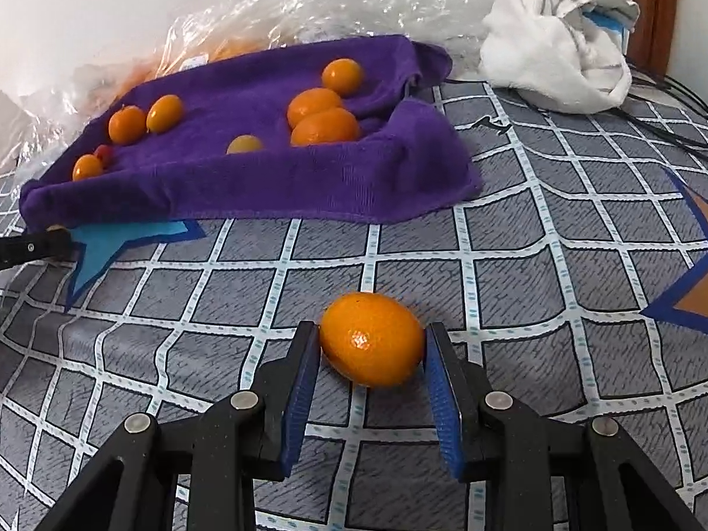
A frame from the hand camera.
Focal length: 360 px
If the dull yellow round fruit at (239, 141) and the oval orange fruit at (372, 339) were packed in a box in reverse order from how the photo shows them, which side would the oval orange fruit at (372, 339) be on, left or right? left
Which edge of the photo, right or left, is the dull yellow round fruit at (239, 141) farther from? right
